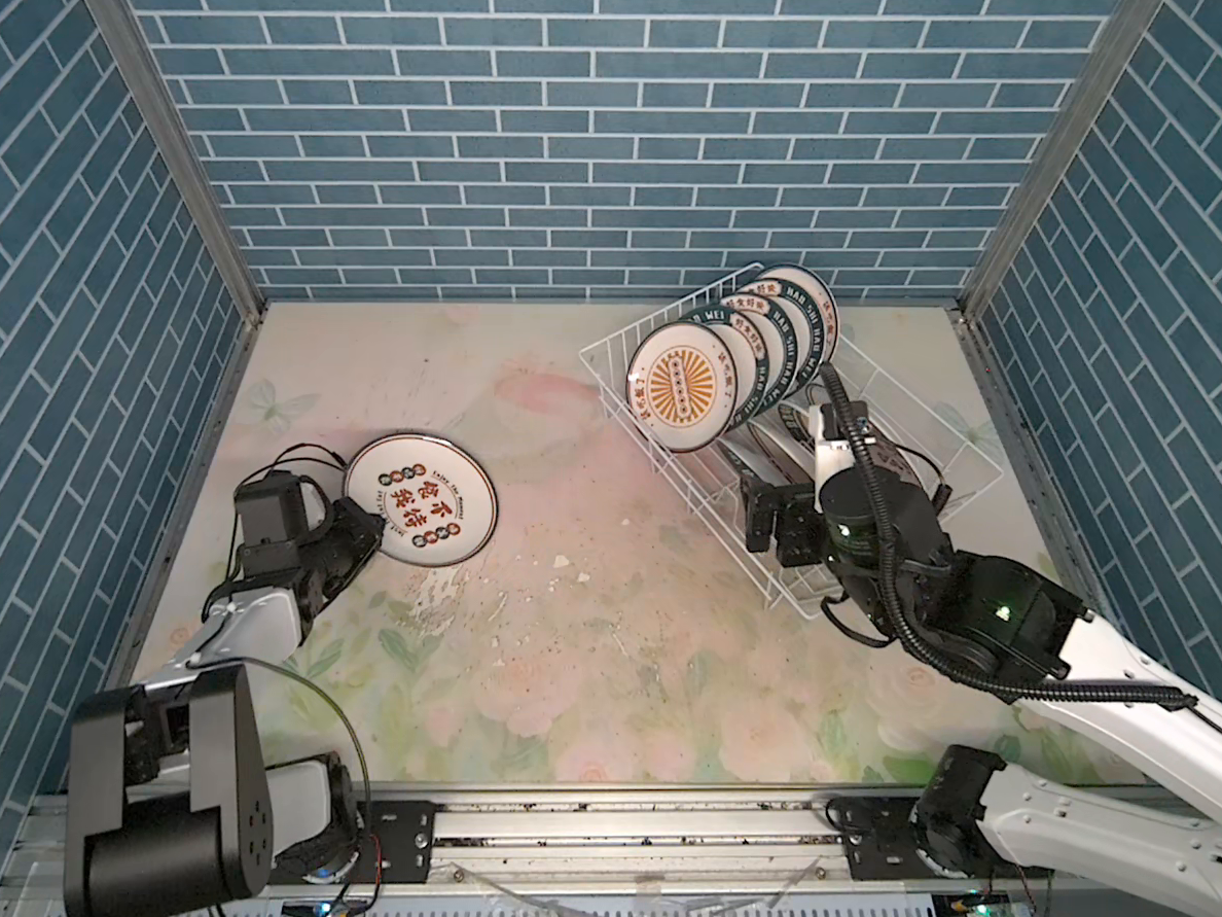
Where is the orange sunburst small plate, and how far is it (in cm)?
(683, 382), 103.6 cm
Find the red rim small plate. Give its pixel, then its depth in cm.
(827, 304), 102.9 cm
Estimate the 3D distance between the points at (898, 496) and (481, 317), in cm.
82.9
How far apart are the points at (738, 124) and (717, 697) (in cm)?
72.1
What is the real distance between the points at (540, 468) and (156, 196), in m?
0.631
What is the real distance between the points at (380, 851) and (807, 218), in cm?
97.3
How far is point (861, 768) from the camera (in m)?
0.802
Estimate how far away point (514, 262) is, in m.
1.214
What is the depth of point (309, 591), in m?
0.680
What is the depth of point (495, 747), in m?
0.813
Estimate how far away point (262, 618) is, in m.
0.586
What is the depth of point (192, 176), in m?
1.052
